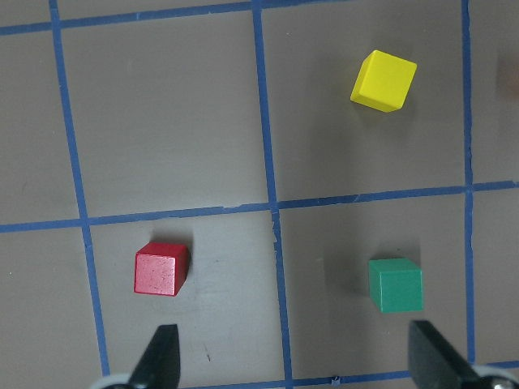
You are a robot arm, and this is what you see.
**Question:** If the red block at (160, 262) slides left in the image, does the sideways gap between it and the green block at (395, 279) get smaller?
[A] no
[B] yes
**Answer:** A

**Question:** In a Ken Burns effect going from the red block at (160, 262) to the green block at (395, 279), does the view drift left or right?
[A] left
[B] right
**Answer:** B

